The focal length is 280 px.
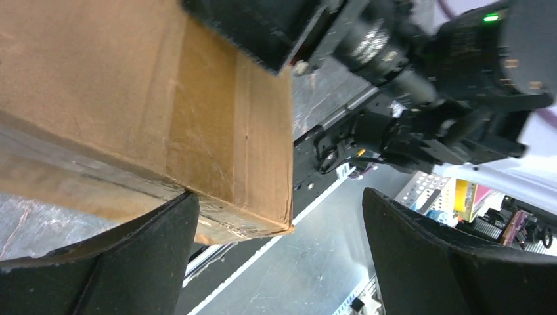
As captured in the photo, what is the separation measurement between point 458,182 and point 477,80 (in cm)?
71.9

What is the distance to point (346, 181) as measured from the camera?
1.697 feet

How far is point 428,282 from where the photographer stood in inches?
3.19

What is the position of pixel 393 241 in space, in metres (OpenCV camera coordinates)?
(0.041, 0.031, 0.106)

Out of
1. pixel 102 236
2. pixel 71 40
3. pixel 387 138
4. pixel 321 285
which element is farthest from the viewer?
pixel 321 285

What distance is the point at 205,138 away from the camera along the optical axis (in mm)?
143

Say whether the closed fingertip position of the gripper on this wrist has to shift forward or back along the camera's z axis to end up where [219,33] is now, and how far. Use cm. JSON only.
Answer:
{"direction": "forward", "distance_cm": 2.3}

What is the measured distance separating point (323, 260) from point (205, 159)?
0.469 m

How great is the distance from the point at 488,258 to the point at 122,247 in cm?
9.0

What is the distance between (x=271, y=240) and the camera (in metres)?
0.429

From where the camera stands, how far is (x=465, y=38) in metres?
0.161

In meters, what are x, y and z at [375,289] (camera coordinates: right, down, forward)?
(0.257, 0.366, 0.786)

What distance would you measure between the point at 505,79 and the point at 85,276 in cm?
19.8

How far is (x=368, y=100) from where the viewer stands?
47.7 cm

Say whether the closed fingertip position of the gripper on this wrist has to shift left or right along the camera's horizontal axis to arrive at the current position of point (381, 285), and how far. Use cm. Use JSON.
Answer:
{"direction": "right", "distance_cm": 4.4}

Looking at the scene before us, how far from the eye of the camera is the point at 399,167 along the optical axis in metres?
0.397

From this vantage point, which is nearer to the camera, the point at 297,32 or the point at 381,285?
the point at 381,285

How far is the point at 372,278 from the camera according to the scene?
74.2 centimetres

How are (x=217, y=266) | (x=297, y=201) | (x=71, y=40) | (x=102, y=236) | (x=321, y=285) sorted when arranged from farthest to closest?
(x=321, y=285)
(x=297, y=201)
(x=217, y=266)
(x=71, y=40)
(x=102, y=236)

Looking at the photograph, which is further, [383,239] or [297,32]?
[297,32]

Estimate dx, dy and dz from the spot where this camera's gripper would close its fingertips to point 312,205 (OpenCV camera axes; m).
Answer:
(0.050, 0.058, 0.318)

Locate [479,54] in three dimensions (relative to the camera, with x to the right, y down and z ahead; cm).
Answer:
(10.8, -5.7, 15.5)

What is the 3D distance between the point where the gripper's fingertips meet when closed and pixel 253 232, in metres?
0.053

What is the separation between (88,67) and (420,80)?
19.7cm

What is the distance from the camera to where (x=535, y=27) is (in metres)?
0.143

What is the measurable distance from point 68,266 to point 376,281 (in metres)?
0.828

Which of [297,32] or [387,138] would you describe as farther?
[387,138]
